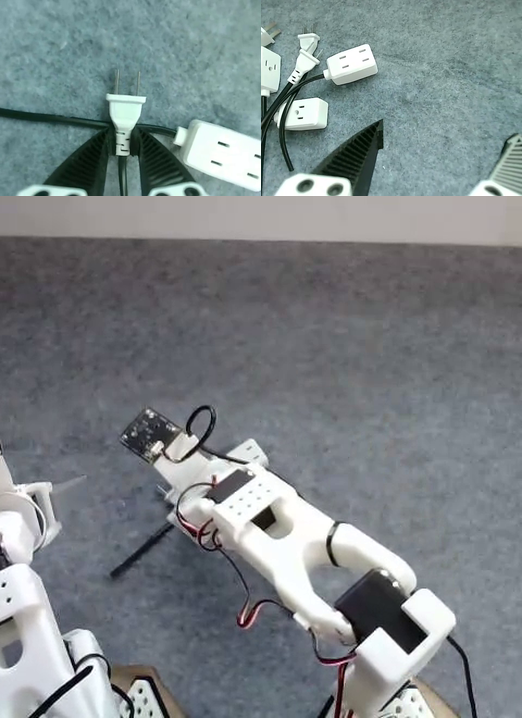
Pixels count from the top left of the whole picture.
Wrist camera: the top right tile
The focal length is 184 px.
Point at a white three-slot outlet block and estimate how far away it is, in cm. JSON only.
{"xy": [351, 64], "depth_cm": 18.6}
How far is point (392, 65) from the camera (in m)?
0.202
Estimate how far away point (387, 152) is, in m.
0.179
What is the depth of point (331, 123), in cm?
19.7
